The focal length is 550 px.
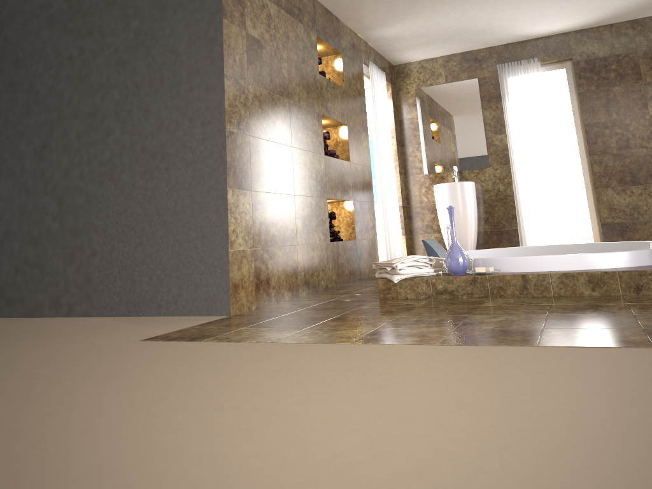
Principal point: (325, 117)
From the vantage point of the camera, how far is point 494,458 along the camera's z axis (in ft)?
3.11

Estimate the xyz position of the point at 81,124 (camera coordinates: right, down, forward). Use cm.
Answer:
(-170, 5, 382)

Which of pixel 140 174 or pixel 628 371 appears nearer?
pixel 628 371

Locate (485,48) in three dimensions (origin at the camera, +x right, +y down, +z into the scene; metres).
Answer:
(1.92, -0.84, 6.61)

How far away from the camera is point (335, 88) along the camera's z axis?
5.08m

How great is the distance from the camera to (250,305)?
329cm

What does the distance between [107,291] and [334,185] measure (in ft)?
6.50

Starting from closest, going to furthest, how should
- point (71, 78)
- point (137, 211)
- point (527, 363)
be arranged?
point (527, 363)
point (137, 211)
point (71, 78)

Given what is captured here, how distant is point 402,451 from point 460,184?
205 inches

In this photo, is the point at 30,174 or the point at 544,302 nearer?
the point at 544,302

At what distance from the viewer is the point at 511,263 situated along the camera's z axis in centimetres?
325

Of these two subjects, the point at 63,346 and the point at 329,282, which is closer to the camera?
the point at 63,346

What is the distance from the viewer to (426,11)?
17.7 feet

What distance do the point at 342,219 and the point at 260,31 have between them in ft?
6.68

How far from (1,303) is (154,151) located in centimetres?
163

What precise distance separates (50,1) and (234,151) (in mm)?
2043

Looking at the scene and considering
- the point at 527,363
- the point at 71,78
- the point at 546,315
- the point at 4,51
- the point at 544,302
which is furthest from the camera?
the point at 4,51

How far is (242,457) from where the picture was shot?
103 centimetres

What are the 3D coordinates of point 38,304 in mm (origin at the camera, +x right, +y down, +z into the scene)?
(-1933, 1256, 3700)

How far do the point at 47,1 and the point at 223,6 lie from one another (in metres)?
1.63

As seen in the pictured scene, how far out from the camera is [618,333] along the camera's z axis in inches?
74.9

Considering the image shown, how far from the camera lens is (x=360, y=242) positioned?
5068 mm

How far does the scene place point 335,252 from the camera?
453 centimetres
